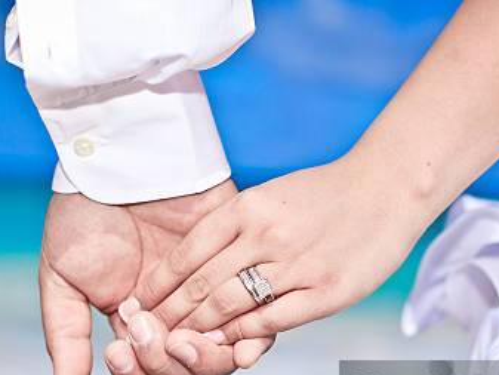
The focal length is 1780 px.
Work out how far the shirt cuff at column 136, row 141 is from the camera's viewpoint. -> 101.9 centimeters
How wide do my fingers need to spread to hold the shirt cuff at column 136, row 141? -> 9.5 centimeters
